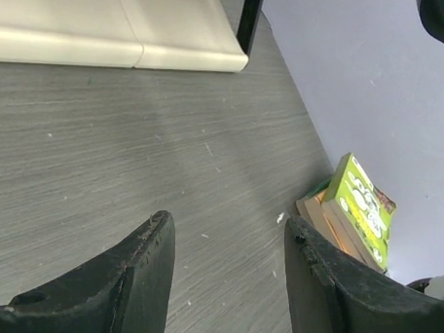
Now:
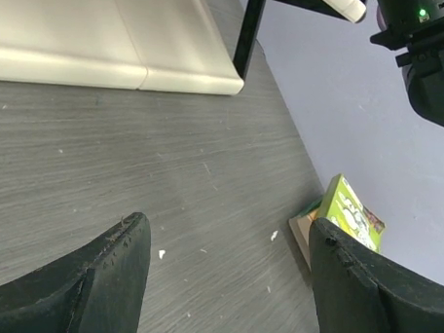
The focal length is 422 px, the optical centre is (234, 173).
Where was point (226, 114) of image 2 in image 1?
[229, 92]
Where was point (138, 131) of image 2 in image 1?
[135, 112]
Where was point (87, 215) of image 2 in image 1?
[79, 202]
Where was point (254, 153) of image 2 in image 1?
[259, 132]
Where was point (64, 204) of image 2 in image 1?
[54, 192]
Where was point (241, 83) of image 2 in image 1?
[246, 59]
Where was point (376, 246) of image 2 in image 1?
[386, 227]
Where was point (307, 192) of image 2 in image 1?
[315, 172]
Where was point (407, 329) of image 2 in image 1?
on the gripper
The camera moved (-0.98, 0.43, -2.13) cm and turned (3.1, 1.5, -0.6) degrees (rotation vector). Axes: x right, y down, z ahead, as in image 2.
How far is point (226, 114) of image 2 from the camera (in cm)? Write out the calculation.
In image 1: (229, 92)
Lens distortion: small
Corrected for the turn = (229, 92) rotated by (-3.1, -1.5, 0.6) degrees = (219, 115)
Shift in x = 219 − 226 = -7 px, too small to triangulate
Depth by eye ≈ 62.6 cm
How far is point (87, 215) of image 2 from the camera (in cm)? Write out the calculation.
In image 1: (79, 202)
Lens distortion: small
Corrected for the turn = (79, 202) rotated by (-3.1, -1.5, 0.6) degrees = (65, 224)
Shift in x = 65 − 87 = -22 px
Pixels from centre = 65 − 234 = -169 px
Depth = (focal length × move right − pixels from centre × move ahead) / shift = (422 × (-0.98) − (-169) × (-2.13)) / (-22) = (-413.56 − 359.97) / (-22) = -773.53 / (-22) = 35.2 cm
